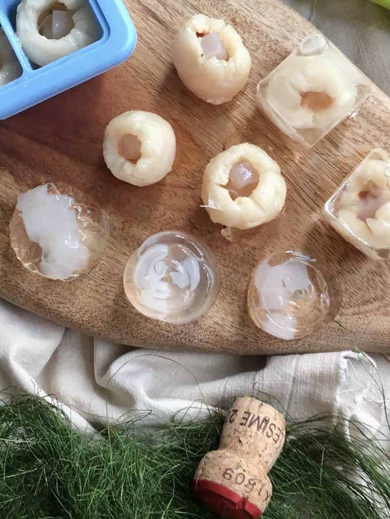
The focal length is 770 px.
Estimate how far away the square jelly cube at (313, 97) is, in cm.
29.8
